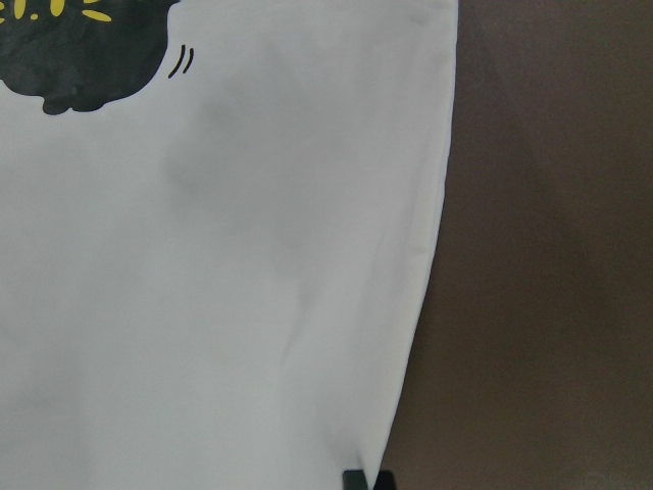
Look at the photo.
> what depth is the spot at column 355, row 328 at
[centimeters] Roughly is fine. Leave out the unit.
23
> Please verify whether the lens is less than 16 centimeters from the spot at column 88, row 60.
no
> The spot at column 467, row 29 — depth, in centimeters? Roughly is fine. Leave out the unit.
24
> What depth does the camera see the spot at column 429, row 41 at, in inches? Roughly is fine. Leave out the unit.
9
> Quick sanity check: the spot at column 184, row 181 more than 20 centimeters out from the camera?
yes
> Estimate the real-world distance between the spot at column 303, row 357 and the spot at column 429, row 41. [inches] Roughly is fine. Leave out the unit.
7
